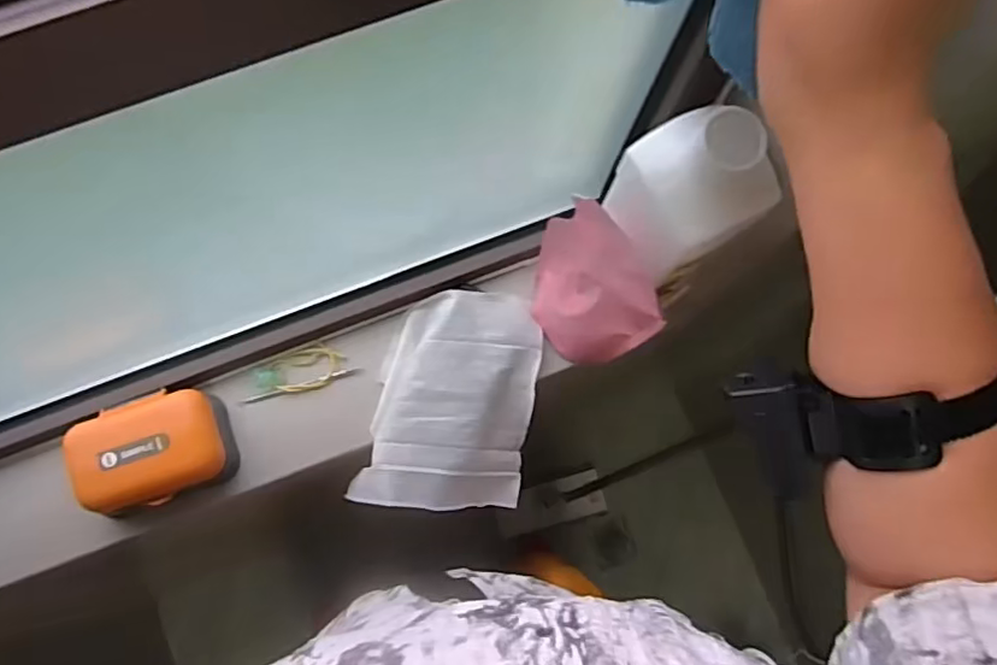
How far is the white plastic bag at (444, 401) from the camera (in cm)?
60.2
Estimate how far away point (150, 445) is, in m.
0.54
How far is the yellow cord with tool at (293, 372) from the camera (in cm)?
59.8
